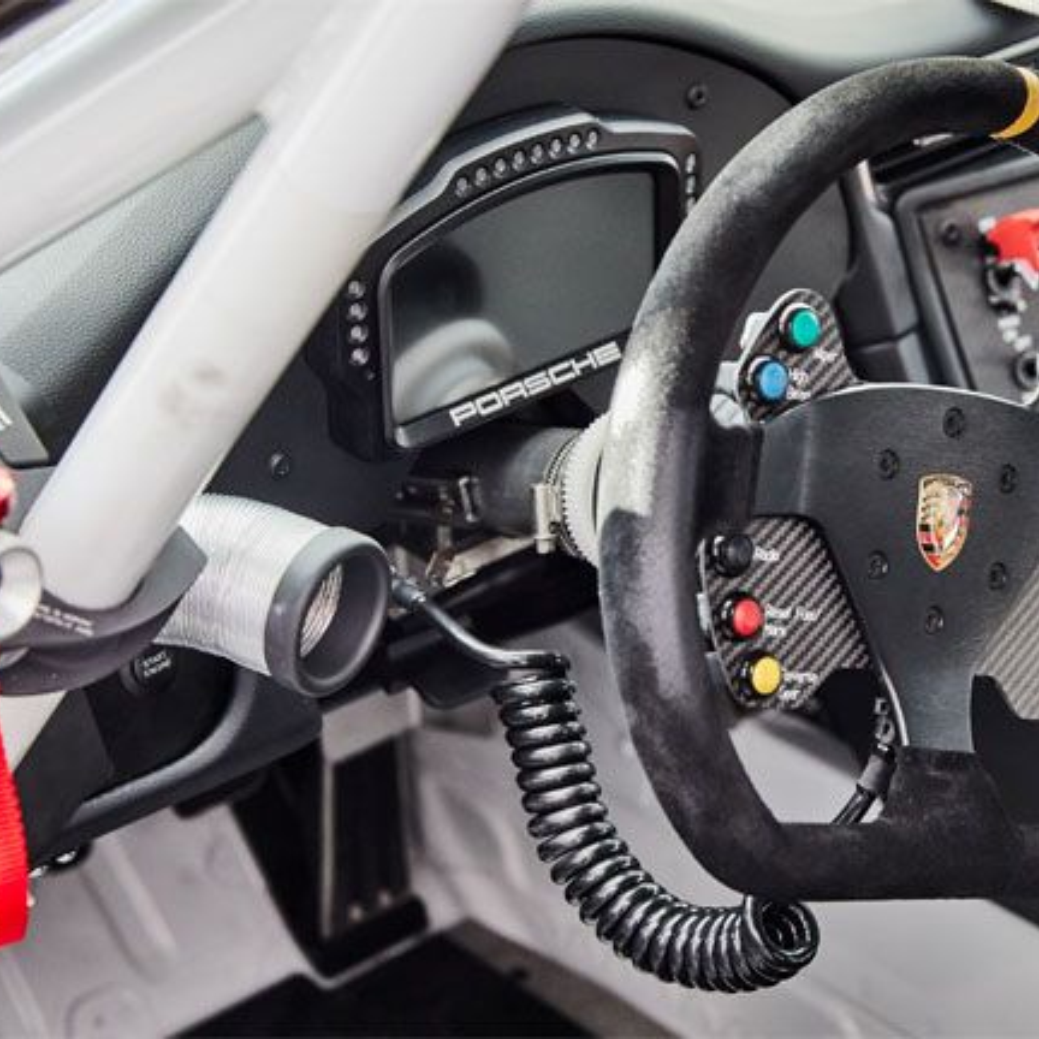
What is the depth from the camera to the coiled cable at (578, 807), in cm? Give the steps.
Edges: (394, 584), (779, 983)
Physical span across the line of sight ≈ 31.8 cm
Apparent span = sqrt((779 - 394)^2 + (983 - 584)^2) = 554 px
Focal length ≈ 2050 px
Distance from the camera = focal length * physical span / apparent span = 2050 * 31.8 / 554 = 117.7 cm
